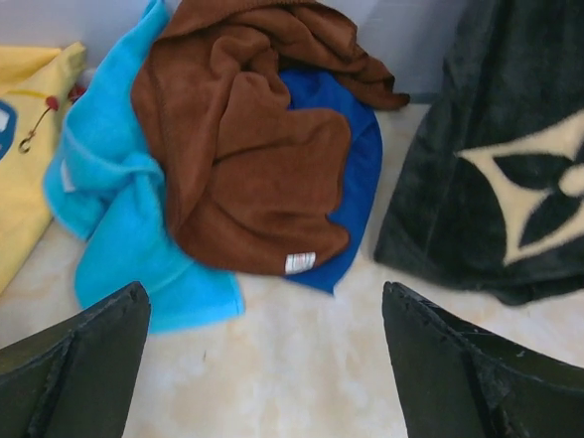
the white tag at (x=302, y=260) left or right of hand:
right
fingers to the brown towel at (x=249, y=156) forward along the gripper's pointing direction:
19.0 centimeters
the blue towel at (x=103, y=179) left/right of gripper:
left
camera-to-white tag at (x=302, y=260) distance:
35.1 centimeters
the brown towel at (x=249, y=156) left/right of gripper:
left
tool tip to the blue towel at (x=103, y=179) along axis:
15.3 centimeters
